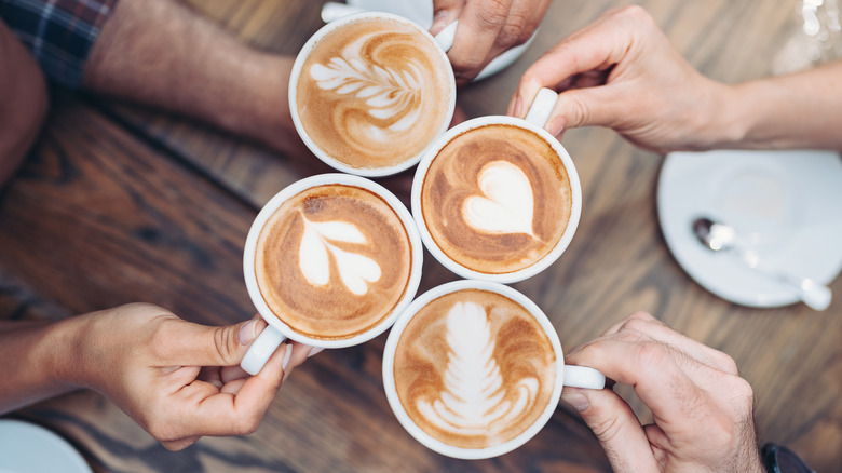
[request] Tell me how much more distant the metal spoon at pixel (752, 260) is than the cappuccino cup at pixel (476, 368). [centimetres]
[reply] 7.1
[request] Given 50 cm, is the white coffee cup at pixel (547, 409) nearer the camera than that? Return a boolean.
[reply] True
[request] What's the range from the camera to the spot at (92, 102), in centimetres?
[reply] 48.6
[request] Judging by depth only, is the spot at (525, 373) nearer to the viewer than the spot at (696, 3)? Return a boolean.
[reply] True
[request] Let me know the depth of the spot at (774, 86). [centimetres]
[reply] 44.5
